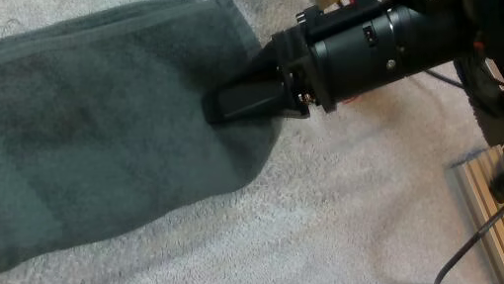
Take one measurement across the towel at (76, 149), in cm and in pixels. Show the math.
Real span ≈ 14.9 cm
Opposite edges: (48, 27), (98, 239)
Span in pixels = √((98 − 48)² + (239 − 27)²) = 218 px
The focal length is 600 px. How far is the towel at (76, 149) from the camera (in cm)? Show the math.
Distance = focal length × real span / span in pixels = 600 × 14.9 / 218 = 41.0 cm
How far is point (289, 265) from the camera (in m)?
0.47
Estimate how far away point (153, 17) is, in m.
0.46
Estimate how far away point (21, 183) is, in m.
0.38
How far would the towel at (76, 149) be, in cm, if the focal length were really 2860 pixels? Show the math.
Distance = focal length × real span / span in pixels = 2860 × 14.9 / 218 = 195.5 cm
